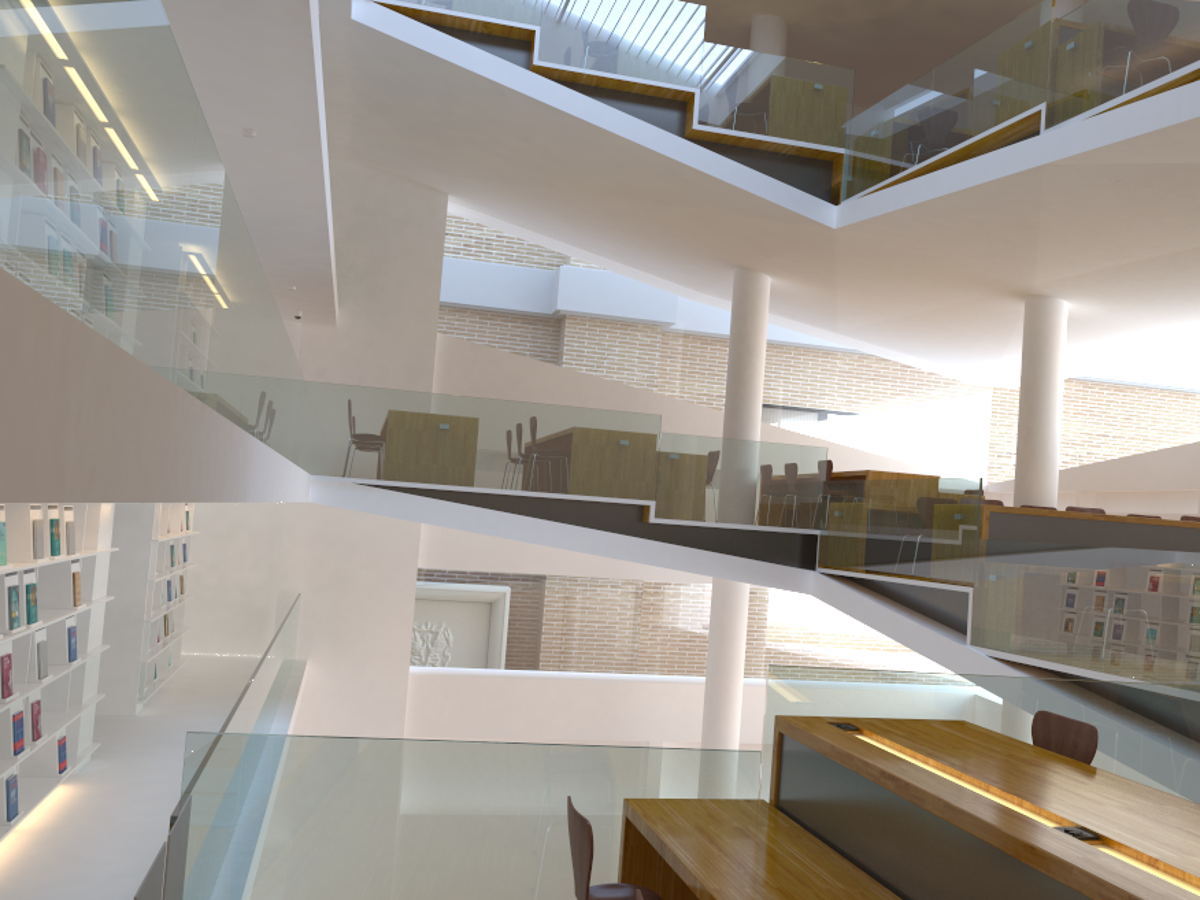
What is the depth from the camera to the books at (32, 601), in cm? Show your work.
Opposite edges: (31, 583), (32, 623)
Actual size across the view ≈ 20.7 cm
Apparent size = √((32 − 31)² + (623 − 583)²) = 40 px
Focal length ≈ 1210 px
Distance = focal length × actual size / apparent size = 1210 × 20.7 / 40 = 626.2 cm
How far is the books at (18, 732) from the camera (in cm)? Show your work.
Opposite edges: (17, 710), (18, 755)
Actual size across the view ≈ 22.8 cm
Apparent size = √((18 − 17)² + (755 − 710)²) = 45 px
Distance = focal length × actual size / apparent size = 1210 × 22.8 / 45 = 613.1 cm
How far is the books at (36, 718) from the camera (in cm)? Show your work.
Opposite edges: (35, 699), (36, 741)
Actual size across the view ≈ 22.5 cm
Apparent size = √((36 − 35)² + (741 − 699)²) = 42 px
Distance = focal length × actual size / apparent size = 1210 × 22.5 / 42 = 648.2 cm
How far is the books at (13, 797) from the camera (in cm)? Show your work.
Opposite edges: (12, 773), (12, 820)
Actual size across the view ≈ 23.9 cm
Apparent size = 820 − 773 = 47 px
Distance = focal length × actual size / apparent size = 1210 × 23.9 / 47 = 615.3 cm
